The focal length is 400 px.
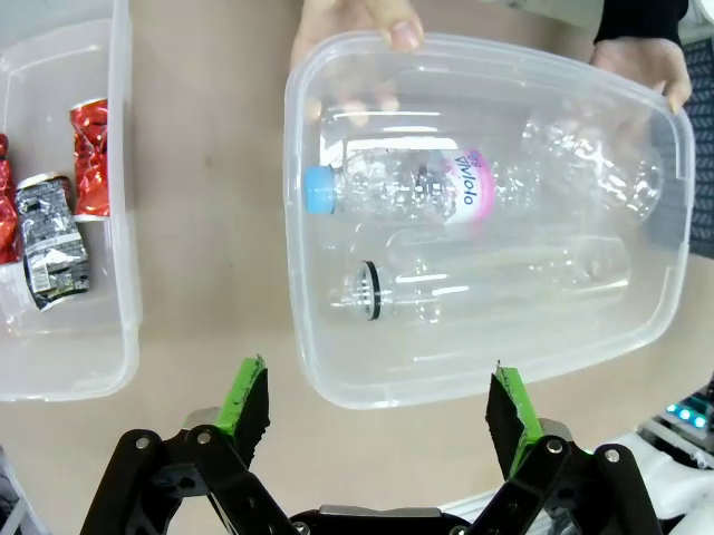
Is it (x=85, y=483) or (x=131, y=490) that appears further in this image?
(x=85, y=483)

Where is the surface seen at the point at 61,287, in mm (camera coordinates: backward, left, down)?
(-269, 241, 11)

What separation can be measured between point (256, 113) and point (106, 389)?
25.1 centimetres

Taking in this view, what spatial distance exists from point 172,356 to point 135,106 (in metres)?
0.229

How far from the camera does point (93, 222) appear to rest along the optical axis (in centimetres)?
30.4

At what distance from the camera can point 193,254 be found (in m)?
0.333

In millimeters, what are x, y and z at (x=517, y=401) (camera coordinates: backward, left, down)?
(-112, -49, 39)

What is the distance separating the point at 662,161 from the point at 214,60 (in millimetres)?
404

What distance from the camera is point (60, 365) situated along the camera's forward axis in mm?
316

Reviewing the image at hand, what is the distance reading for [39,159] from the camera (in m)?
0.280

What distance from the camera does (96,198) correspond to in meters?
0.263

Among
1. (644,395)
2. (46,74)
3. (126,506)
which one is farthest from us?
(644,395)

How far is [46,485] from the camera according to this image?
12.90 inches

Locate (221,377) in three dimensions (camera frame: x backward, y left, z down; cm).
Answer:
(-35.8, 12.7, 9.8)

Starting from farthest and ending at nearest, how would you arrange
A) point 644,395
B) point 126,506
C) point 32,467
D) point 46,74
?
1. point 644,395
2. point 32,467
3. point 46,74
4. point 126,506

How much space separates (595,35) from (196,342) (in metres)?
0.582

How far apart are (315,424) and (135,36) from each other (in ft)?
1.354

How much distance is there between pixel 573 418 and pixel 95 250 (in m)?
0.603

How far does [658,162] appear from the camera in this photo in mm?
278

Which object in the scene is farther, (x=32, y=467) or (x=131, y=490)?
(x=32, y=467)

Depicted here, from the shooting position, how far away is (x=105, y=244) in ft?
1.020

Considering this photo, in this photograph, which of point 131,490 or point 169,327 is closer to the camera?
point 131,490

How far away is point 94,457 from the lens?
33.9 centimetres
